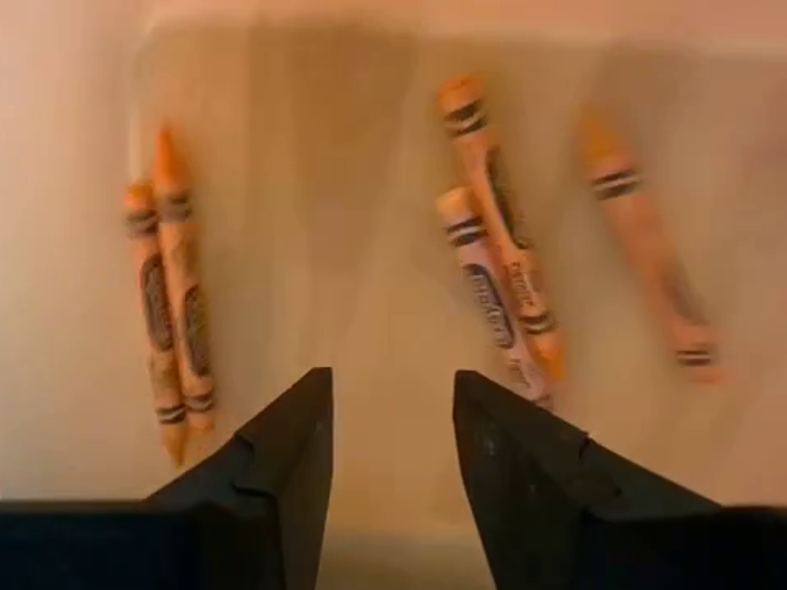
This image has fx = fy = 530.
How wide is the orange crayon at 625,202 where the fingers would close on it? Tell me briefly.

Roughly 1.2 centimeters.

